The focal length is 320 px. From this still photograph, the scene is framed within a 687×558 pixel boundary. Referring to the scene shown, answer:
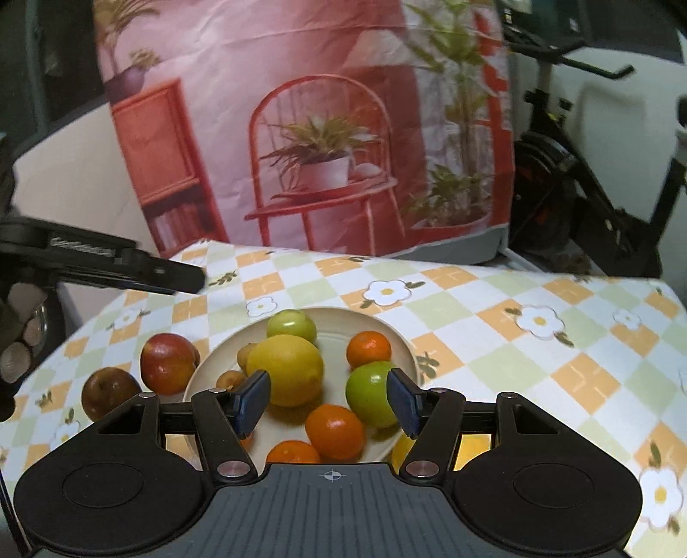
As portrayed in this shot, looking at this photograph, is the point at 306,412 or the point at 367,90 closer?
the point at 306,412

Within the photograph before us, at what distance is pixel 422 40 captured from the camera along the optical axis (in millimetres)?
698

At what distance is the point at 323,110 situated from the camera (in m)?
0.76

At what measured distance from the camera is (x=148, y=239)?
107.1 centimetres

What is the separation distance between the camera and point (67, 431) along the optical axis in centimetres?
25.7

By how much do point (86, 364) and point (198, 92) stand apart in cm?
68.7

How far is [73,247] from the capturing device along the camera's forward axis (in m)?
0.12

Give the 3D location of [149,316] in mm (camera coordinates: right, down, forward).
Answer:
(-270, 25, 432)

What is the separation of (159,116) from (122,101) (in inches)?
4.97

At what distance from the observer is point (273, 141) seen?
77.5 centimetres

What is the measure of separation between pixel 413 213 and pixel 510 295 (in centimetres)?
72.9

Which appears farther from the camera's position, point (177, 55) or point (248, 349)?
point (177, 55)

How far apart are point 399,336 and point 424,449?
0.696 feet

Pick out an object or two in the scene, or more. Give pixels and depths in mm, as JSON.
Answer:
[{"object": "printed backdrop", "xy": [309, 129], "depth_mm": 783}]

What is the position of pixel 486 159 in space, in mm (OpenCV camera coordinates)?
(556, -495, 954)

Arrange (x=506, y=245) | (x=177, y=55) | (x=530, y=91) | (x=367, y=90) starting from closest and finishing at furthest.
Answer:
1. (x=177, y=55)
2. (x=367, y=90)
3. (x=530, y=91)
4. (x=506, y=245)

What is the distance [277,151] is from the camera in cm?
79.3

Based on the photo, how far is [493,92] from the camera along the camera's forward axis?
82.5 cm
